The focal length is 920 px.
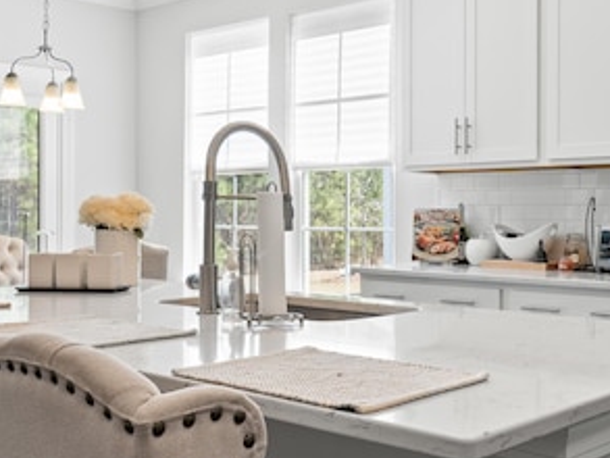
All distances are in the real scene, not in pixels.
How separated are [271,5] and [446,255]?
2168 millimetres

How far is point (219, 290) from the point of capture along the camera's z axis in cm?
236

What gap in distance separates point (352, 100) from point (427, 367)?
3972 millimetres

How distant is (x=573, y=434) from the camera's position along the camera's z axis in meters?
1.21

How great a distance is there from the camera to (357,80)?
17.3 ft

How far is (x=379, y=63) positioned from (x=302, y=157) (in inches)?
30.9

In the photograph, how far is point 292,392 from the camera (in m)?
1.29

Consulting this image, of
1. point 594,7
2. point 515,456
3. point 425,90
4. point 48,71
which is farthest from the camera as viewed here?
point 48,71

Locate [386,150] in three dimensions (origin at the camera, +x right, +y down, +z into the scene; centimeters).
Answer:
(46, -44, 516)

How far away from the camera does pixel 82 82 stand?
21.3 ft

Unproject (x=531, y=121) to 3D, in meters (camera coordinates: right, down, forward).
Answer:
(1.02, -0.48, 4.05)

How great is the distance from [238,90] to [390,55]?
4.39 feet

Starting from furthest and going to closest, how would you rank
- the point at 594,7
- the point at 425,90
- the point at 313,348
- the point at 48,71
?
1. the point at 48,71
2. the point at 425,90
3. the point at 594,7
4. the point at 313,348

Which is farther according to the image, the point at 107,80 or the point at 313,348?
the point at 107,80

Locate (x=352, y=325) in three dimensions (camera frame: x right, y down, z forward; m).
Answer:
(0.11, 0.21, 2.02)

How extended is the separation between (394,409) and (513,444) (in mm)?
173

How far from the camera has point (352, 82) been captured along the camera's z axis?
17.4 feet

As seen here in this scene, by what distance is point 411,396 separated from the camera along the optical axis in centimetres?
123

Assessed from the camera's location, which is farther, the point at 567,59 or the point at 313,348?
the point at 567,59

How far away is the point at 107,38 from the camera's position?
21.8ft

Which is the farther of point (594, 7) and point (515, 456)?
point (594, 7)

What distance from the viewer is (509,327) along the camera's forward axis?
1913mm

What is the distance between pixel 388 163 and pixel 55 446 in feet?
13.9
